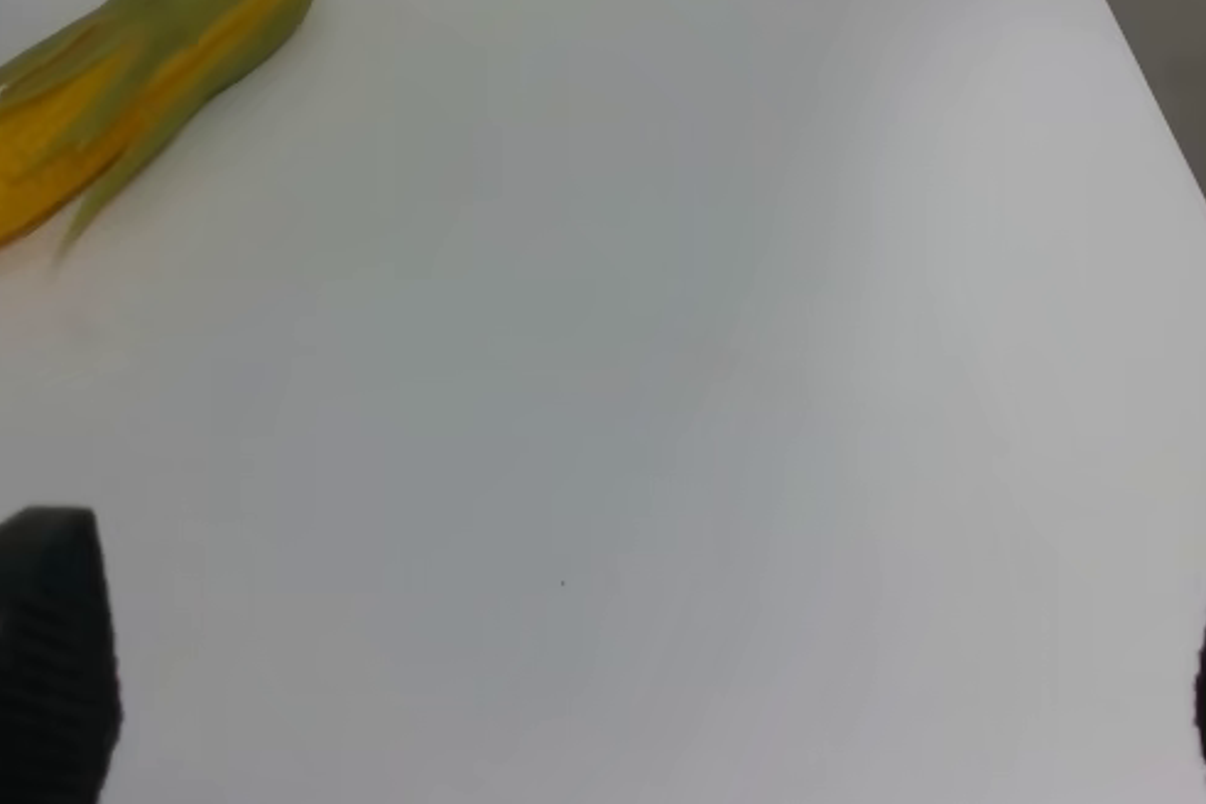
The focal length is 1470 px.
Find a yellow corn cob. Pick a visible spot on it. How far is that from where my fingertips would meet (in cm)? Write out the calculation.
Where the fingertips would meet: at (682, 628), depth ≈ 12.0 cm
Yellow corn cob: at (87, 106), depth ≈ 48.0 cm
Ahead = object depth - fingertip depth = 48.0 - 12.0 = 36.0 cm
Right of the fingertips ≈ -17.8 cm
Down from the fingertips ≈ -7.7 cm
Straight-line distance = √(ahead² + right² + down²) = √(36.0² + (-17.8)² + (-7.7)²) = 40.9 cm
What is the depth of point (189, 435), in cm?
44.5
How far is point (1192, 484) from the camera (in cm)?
43.8
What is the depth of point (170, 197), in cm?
50.8
